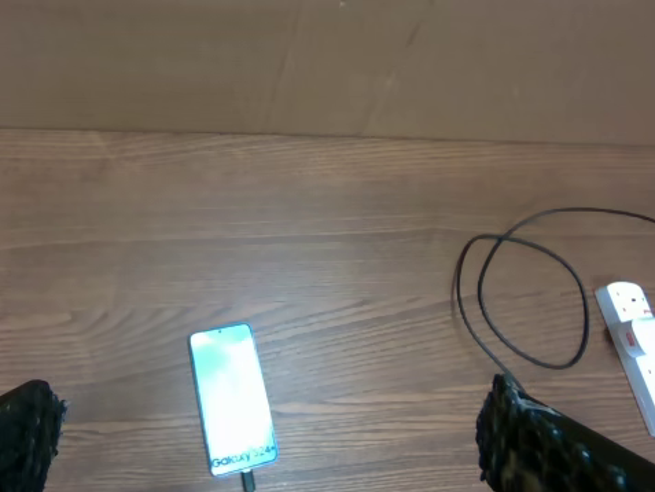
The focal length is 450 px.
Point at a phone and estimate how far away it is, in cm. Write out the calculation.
Pixel: (230, 386)
Opposite edges: (217, 328), (245, 468)
Size in pixels = √((245 - 217)² + (468 - 328)²) = 143 px
Physical size ≈ 15.7 cm
Depth = focal length · physical size / size in pixels = 450 · 15.7 / 143 = 49.4 cm
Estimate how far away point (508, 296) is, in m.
0.63
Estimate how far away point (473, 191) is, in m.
0.69
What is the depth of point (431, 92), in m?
0.61
